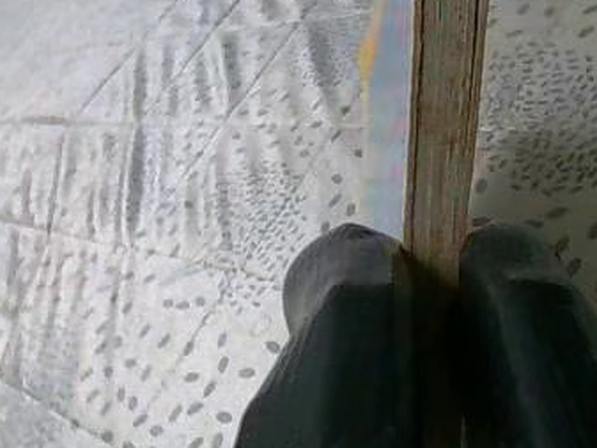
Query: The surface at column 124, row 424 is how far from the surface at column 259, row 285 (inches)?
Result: Approx. 4 inches.
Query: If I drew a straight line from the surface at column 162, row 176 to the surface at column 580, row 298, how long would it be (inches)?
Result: Approx. 17 inches.
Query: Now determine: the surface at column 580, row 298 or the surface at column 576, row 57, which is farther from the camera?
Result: The surface at column 576, row 57.
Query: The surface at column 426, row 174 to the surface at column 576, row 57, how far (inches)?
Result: Approx. 11 inches.
